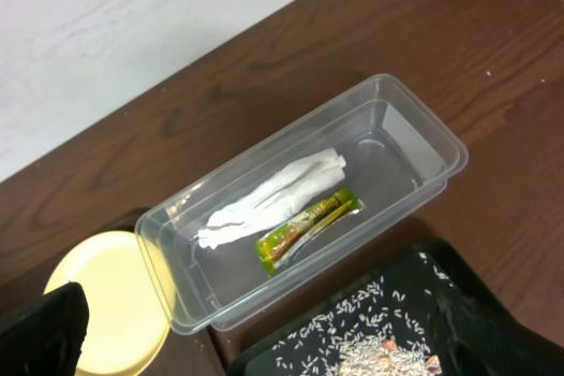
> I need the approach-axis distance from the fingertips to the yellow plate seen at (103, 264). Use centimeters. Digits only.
31.1
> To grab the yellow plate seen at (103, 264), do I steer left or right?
left
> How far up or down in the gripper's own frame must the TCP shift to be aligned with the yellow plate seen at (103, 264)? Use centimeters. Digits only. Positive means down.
21.9
